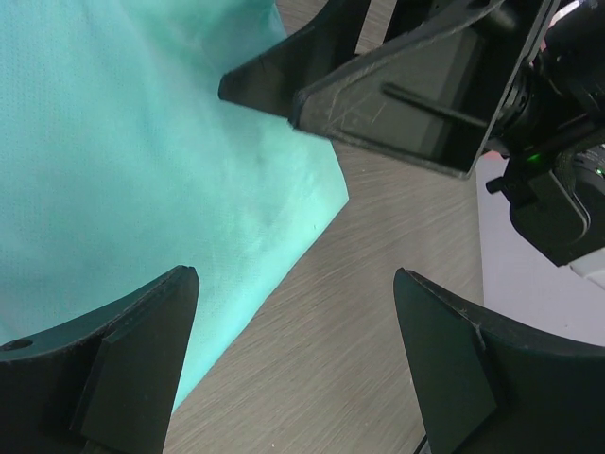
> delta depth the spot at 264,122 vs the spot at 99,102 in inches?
3.1 inches.
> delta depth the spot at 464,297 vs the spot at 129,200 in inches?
18.8 inches.
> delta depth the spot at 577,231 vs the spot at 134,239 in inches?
2.5 inches.
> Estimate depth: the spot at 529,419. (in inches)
2.5 inches.
